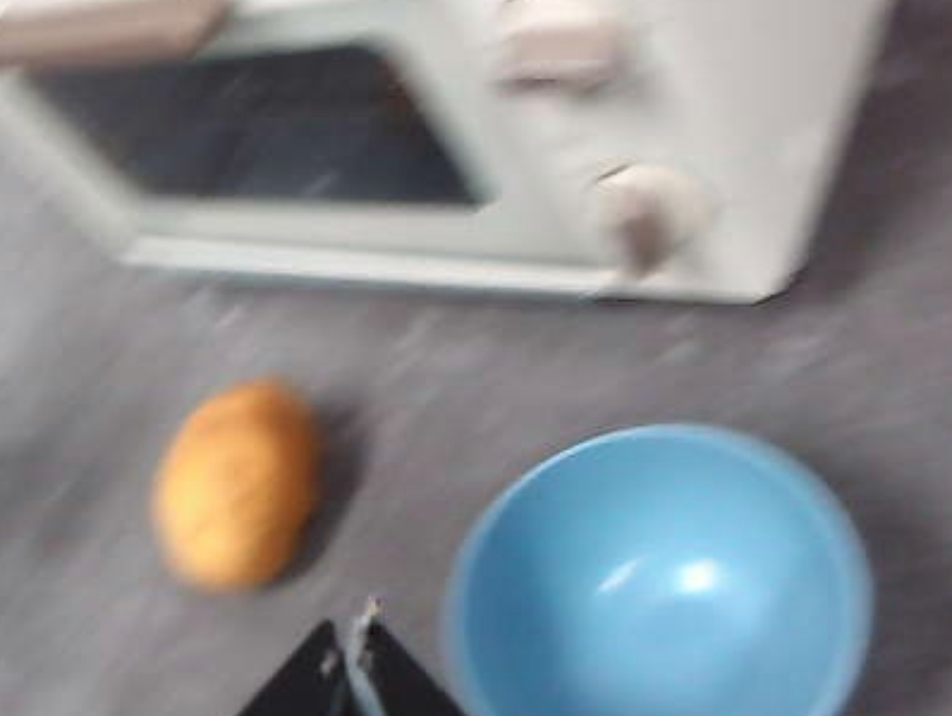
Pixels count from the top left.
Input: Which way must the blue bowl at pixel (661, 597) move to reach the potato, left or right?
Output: Left.
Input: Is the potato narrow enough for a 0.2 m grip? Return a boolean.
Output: True
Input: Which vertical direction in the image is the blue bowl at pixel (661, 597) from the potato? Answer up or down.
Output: Down.
